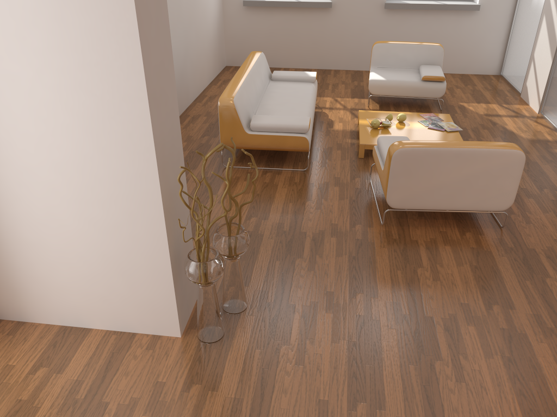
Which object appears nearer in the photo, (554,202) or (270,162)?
(554,202)

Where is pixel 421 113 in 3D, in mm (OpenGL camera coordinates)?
(1593, 1059, -5381)

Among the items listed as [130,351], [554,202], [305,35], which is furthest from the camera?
[305,35]

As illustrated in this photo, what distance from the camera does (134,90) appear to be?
1961 millimetres

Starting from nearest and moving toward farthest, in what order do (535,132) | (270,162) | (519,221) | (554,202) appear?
(519,221)
(554,202)
(270,162)
(535,132)

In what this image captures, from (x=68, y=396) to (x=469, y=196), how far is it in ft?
9.18

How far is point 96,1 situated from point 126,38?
16 centimetres

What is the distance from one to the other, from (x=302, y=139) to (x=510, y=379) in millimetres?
2577

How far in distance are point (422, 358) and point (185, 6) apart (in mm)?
4864

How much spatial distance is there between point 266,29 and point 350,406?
644cm

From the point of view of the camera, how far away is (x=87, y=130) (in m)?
2.08

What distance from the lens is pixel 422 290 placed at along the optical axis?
9.79 feet

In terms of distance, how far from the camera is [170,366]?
247cm

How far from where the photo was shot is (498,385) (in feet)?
7.76

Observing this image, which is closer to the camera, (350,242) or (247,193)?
(350,242)

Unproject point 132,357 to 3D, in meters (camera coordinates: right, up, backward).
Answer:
(-0.76, -0.78, -2.52)

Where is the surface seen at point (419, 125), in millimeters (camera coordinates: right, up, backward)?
(1483, 877, -5067)

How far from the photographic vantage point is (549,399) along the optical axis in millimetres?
2293

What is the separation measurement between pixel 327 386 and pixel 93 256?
1.33 metres

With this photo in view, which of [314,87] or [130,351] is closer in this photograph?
[130,351]

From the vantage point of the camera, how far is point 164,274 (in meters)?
2.43

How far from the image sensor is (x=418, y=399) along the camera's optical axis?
2296 mm

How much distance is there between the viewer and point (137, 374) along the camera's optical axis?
242 centimetres
